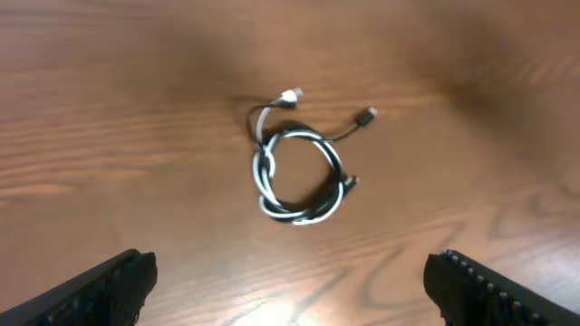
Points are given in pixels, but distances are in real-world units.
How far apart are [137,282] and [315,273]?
0.304 meters

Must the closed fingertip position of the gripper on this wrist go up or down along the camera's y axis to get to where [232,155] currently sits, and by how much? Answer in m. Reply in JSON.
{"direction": "up", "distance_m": 0.044}

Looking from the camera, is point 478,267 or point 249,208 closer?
point 478,267

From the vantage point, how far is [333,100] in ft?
1.378

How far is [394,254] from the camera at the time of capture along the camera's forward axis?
39.9cm

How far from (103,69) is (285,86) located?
224mm

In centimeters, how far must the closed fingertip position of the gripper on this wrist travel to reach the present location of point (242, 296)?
28.1

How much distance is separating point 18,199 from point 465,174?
57.4 centimetres

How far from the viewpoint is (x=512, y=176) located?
47.6 centimetres

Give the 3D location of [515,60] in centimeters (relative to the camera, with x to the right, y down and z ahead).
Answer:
(40.5, -18.7, 52.9)

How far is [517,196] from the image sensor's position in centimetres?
47.1

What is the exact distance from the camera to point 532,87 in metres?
0.527

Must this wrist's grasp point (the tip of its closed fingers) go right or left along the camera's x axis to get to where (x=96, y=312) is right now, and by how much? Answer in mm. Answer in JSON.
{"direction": "left", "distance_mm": 49}

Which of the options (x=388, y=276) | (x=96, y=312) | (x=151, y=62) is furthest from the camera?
(x=388, y=276)

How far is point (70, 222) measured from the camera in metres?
0.313

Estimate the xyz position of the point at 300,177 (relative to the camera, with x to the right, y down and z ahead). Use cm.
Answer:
(1.1, 1.9, 38.6)

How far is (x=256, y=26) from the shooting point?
0.412 m

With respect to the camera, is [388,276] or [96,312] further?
[388,276]

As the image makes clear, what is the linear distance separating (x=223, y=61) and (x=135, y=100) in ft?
0.396

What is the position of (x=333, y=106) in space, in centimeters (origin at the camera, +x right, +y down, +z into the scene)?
(5.9, -8.1, 41.8)

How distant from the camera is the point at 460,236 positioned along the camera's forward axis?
430 mm

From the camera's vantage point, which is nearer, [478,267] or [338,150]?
[478,267]

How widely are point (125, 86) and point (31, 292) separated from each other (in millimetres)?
239

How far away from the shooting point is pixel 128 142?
34.2 cm

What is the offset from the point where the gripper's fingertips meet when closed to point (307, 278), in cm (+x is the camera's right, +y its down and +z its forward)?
(2.0, 10.9, 26.9)

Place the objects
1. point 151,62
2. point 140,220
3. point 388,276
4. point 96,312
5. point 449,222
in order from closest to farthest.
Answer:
point 96,312 → point 140,220 → point 151,62 → point 388,276 → point 449,222

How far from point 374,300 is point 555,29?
633 mm
